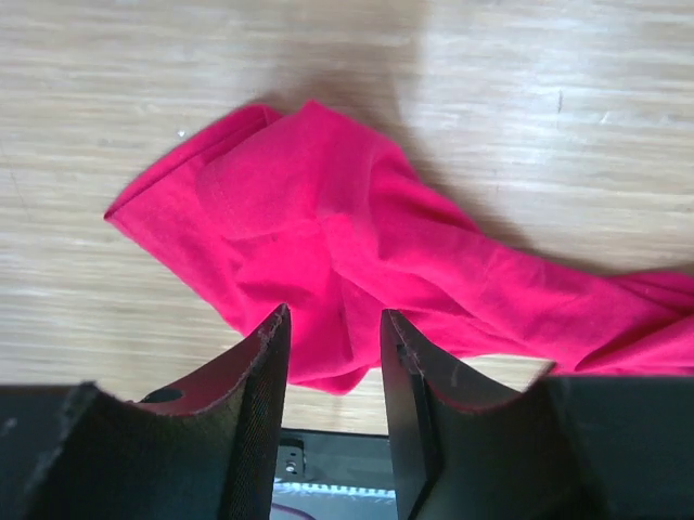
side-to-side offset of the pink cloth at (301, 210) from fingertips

1.8 centimetres to the left

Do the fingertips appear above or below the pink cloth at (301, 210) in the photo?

below

